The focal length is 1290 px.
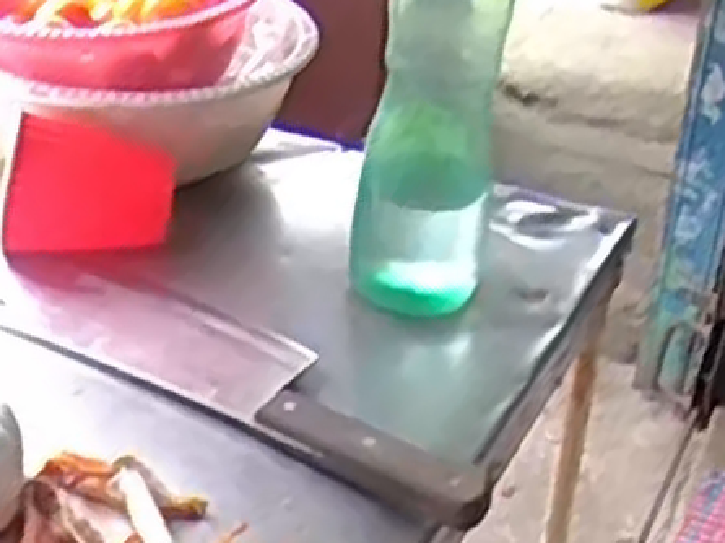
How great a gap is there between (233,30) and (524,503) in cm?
99.4

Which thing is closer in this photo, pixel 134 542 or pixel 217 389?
pixel 134 542

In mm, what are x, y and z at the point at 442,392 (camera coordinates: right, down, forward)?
(49, 74, 792)

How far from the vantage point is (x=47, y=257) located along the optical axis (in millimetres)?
850

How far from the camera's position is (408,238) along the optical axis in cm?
82.7

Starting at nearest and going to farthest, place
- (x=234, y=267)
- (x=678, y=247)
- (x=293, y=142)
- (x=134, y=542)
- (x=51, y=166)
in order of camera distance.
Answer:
(x=134, y=542) → (x=51, y=166) → (x=234, y=267) → (x=293, y=142) → (x=678, y=247)

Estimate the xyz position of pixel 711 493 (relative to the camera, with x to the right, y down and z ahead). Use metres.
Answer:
(0.467, 0.297, 1.730)

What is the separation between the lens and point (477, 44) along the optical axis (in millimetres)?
783

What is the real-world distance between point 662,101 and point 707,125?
0.806 meters

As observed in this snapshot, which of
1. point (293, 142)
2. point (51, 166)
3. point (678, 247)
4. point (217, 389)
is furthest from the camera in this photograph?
point (678, 247)

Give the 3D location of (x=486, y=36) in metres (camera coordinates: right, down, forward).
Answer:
(0.076, -0.143, 0.781)

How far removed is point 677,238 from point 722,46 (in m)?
0.301

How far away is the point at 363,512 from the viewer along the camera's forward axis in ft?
2.224

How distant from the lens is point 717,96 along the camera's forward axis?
1705 millimetres

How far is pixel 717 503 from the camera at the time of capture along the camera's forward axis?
66.82 inches

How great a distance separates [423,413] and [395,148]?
174mm

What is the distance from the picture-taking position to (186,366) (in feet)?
2.511

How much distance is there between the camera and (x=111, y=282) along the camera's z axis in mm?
864

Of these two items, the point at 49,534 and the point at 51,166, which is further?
the point at 51,166

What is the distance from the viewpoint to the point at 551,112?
8.517 feet

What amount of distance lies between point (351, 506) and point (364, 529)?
0.017m

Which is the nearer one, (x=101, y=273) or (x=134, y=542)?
(x=134, y=542)

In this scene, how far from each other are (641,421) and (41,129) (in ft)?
4.319
